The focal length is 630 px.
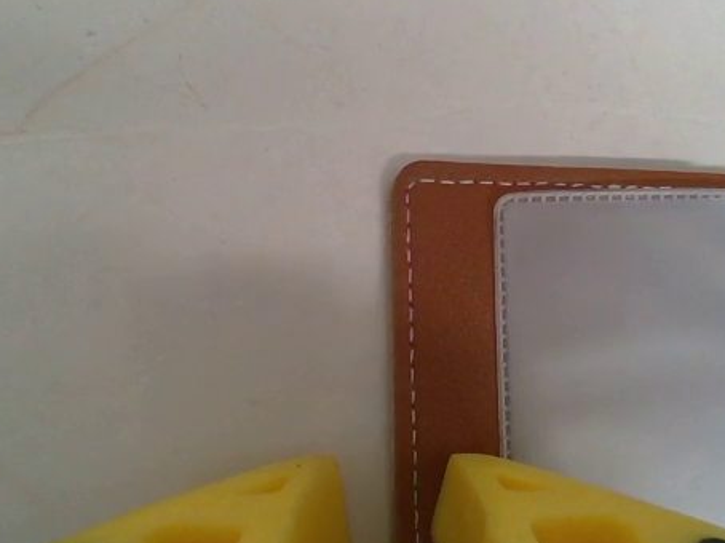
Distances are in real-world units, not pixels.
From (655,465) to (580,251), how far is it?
0.04m

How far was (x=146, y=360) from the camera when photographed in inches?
3.37

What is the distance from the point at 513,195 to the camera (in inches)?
3.73

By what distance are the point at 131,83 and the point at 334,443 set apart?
0.06 metres

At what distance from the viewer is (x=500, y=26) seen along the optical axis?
0.10 meters

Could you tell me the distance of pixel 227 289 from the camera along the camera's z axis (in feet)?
0.29

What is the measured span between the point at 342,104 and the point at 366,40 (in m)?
0.01

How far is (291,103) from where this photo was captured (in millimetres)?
91

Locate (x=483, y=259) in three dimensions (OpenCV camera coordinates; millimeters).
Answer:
(18, -2, 94)

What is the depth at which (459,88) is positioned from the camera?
0.314 ft

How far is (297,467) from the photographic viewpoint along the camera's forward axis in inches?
3.35

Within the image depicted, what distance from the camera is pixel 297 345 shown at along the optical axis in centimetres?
8.9

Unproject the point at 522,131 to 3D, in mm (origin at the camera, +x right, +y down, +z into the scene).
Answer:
(25, -22, 97)

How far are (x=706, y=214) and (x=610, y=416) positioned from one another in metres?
0.04

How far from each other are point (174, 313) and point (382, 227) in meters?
0.03

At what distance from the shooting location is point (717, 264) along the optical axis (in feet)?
0.33

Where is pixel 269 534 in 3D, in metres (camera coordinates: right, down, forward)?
(-0.010, 0.028, 0.068)

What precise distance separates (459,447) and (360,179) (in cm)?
4.2
